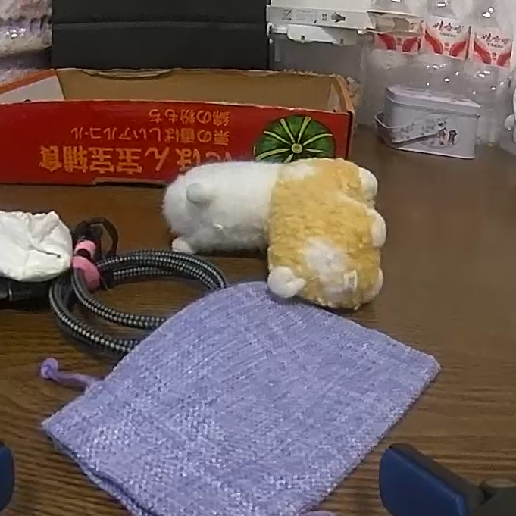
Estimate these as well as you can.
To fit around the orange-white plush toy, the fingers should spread 0.055 metres.
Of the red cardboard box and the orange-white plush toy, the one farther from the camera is the red cardboard box.
